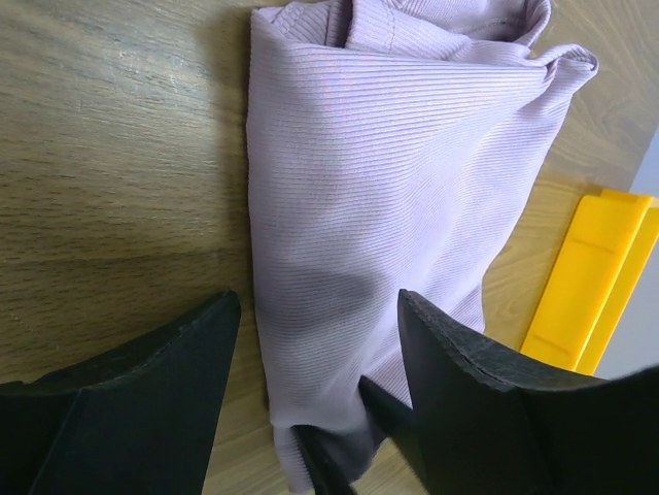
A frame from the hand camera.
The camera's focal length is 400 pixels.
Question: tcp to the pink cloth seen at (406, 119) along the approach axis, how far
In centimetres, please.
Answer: 3.3

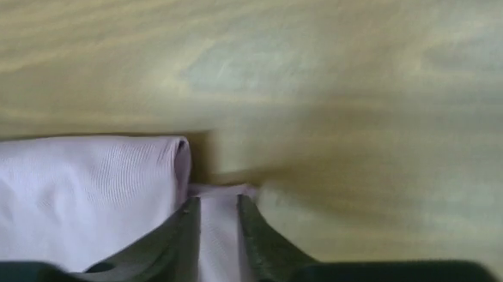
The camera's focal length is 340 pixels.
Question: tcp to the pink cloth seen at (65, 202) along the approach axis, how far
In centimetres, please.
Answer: 2.3

